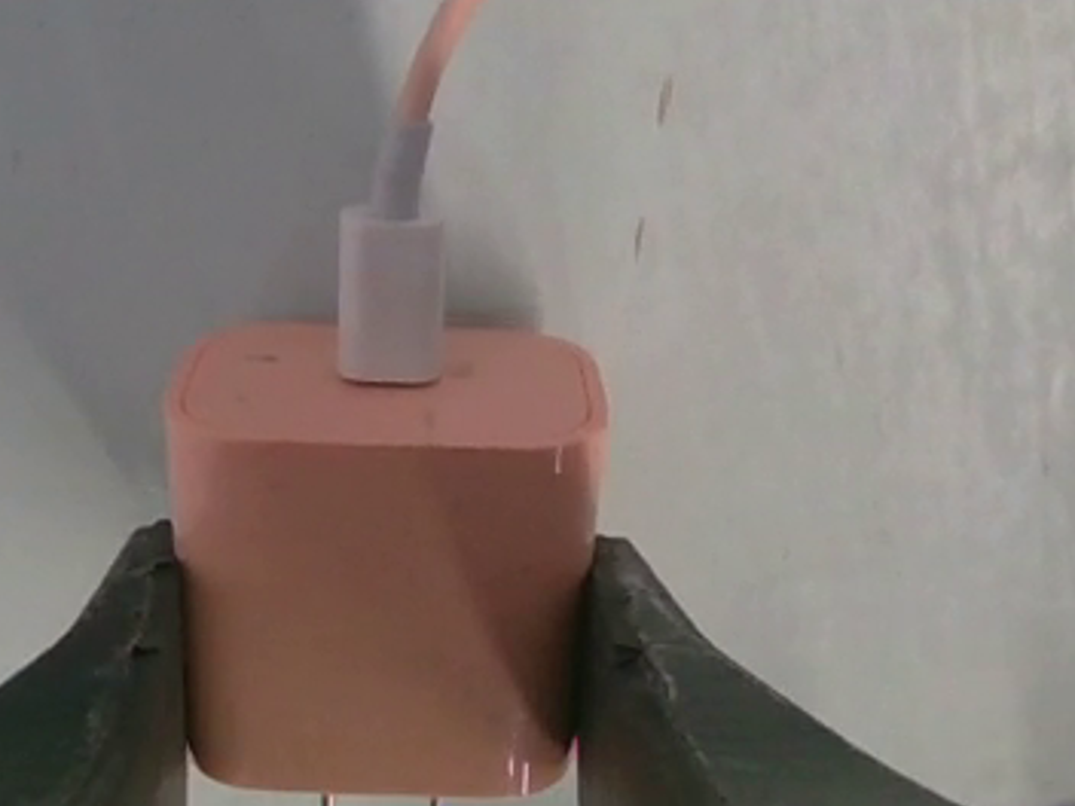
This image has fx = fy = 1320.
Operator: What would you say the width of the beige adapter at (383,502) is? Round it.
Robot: ~4 centimetres
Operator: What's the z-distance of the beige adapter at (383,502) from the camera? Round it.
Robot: ~12 centimetres
